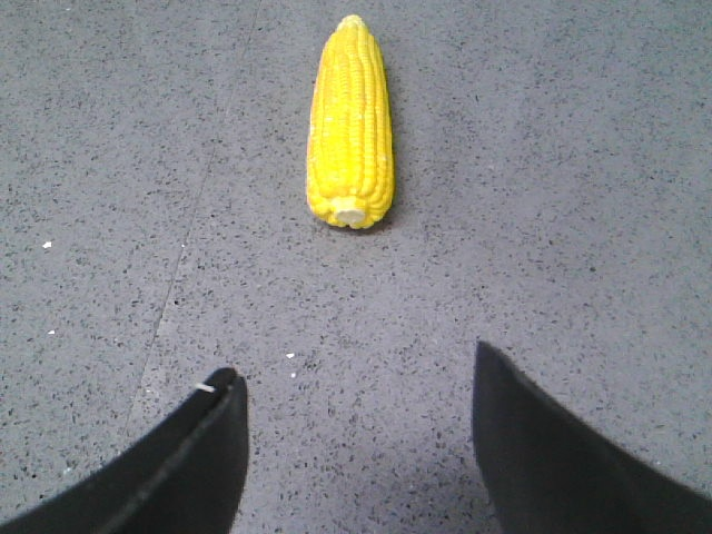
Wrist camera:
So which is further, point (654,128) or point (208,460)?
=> Point (654,128).
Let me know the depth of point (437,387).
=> 277 mm.
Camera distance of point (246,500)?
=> 248 mm.
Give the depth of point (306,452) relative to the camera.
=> 259 mm.
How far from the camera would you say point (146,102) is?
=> 392 mm.
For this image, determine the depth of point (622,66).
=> 417 mm.
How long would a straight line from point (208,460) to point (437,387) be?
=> 202 mm.
